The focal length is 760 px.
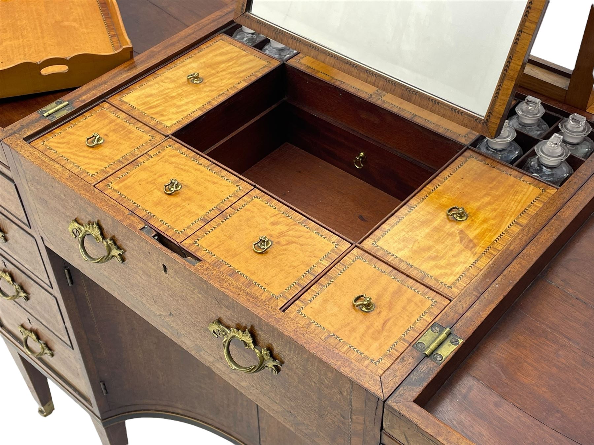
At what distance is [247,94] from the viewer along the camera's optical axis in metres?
1.59

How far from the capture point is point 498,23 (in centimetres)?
129

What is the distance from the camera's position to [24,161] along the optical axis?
1.47 metres

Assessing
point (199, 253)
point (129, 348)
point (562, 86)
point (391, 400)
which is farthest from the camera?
point (129, 348)

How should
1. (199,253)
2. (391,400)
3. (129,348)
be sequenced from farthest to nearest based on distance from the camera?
1. (129,348)
2. (199,253)
3. (391,400)

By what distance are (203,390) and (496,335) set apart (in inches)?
42.7

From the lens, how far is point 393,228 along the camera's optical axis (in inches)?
51.6

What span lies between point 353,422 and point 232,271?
313 mm

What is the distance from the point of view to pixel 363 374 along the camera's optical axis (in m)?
1.11

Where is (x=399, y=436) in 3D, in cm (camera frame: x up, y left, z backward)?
(-32, -15, -112)

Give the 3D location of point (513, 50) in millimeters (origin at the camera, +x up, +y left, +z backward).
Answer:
(290, -365, -1275)

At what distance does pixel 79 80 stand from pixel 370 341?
902 mm

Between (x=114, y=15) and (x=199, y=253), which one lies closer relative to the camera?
(x=199, y=253)

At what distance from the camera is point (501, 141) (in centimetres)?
144

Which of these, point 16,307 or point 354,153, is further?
point 16,307

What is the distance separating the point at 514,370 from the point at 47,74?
1.11 m

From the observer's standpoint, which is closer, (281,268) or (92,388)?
(281,268)

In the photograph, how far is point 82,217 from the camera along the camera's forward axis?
1.46 meters

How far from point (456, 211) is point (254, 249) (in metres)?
0.36

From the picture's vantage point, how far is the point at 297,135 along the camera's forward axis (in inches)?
67.7

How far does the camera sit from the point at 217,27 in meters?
1.72

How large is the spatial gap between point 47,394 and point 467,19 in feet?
6.72

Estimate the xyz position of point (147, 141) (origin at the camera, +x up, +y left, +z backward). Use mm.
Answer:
(159, 293, -1482)
